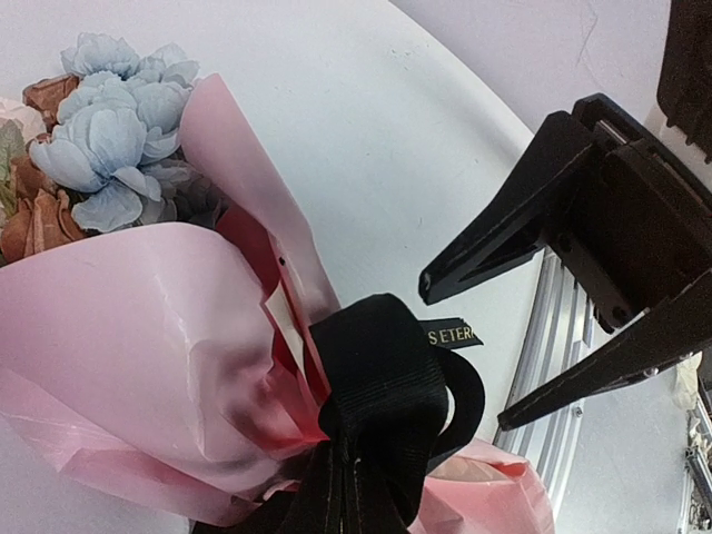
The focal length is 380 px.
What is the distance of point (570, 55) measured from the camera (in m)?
0.466

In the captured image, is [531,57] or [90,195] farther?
[531,57]

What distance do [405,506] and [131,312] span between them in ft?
0.279

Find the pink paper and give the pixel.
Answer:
(122, 323)

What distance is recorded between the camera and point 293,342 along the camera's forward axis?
12.6 centimetres

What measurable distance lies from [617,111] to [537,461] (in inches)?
10.83

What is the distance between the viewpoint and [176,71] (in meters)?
0.189

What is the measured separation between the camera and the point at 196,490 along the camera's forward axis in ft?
0.382

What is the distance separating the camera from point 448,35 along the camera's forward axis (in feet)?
1.781

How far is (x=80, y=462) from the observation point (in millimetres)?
105

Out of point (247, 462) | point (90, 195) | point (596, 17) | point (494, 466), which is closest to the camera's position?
point (247, 462)

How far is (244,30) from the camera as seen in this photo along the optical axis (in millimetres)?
327

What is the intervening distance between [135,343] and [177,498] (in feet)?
0.247

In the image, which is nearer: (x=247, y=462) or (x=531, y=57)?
(x=247, y=462)

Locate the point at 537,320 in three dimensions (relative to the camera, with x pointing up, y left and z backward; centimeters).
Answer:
(-6.1, -19.1, -34.2)

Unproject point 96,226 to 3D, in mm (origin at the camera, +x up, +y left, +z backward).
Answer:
(13, 94, -121)

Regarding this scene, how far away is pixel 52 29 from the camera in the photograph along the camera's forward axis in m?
0.222

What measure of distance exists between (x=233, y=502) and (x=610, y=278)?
0.173m
